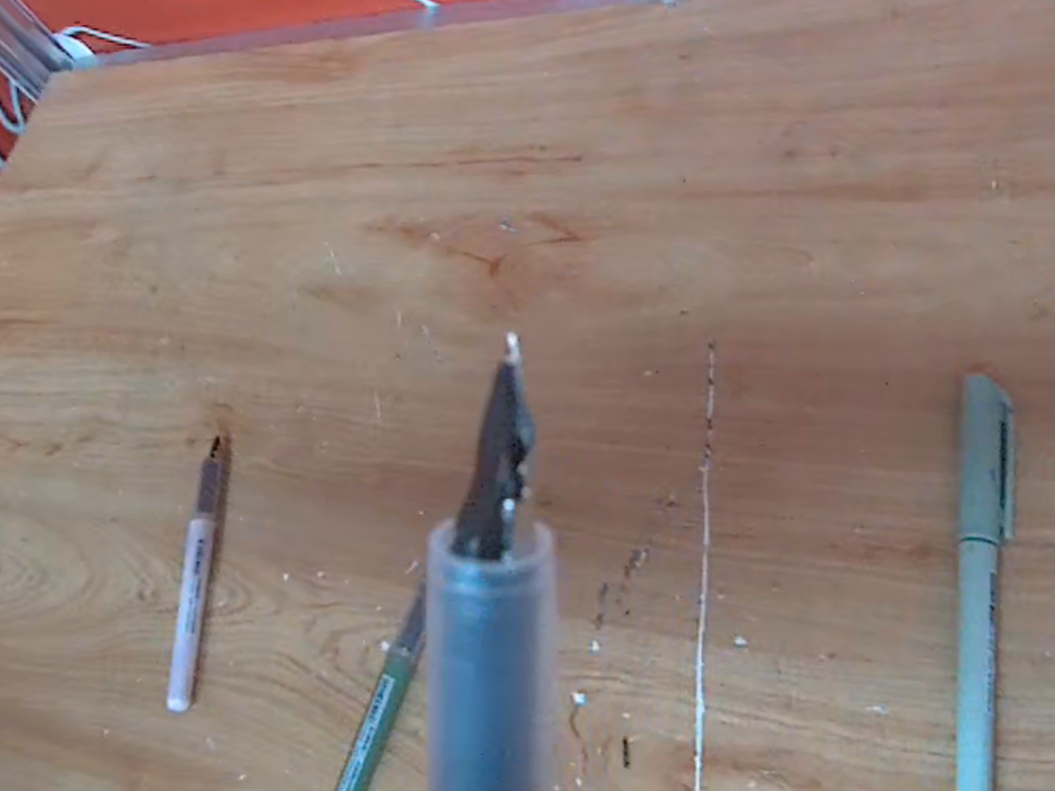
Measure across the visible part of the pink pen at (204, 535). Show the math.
Physical span ≈ 12.6 cm
Opposite edges: (175, 713), (221, 432)
Apparent span = sqrt((221 - 175)^2 + (713 - 432)^2) = 285 px
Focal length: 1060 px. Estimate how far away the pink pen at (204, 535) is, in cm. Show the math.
Distance = focal length * physical span / apparent span = 1060 * 12.6 / 285 = 46.9 cm
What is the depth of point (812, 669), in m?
0.361
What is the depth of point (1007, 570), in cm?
35.0
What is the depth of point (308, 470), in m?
0.498
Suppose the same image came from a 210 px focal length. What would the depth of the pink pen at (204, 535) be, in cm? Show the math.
Distance = focal length * physical span / apparent span = 210 * 12.6 / 285 = 9.3 cm
